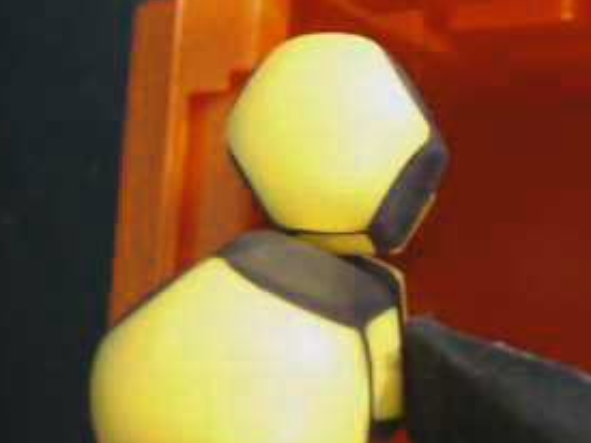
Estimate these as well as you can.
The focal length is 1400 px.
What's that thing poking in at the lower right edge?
It's a dark, angular part that looks like one of the gripper's fingers.

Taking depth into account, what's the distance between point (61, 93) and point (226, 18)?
The segment joining point (61, 93) and point (226, 18) has a length of 22.6 cm.

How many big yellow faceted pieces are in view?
There are two.

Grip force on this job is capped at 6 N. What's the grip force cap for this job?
6 N.

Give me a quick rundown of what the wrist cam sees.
Two rounded, faceted yellow pieces with dark grey panels sit in front of an orange plastic-looking structure, one above the other in the frame. A dark angular part, likely a gripper finger, comes in from the lower right. The left side of the view is dark background.

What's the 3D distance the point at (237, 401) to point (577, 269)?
The straight-line distance between the point at (237, 401) and point (577, 269) is 22.0 cm.

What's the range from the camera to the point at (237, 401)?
Measured from the camera, the point at (237, 401) is 12.9 cm away.

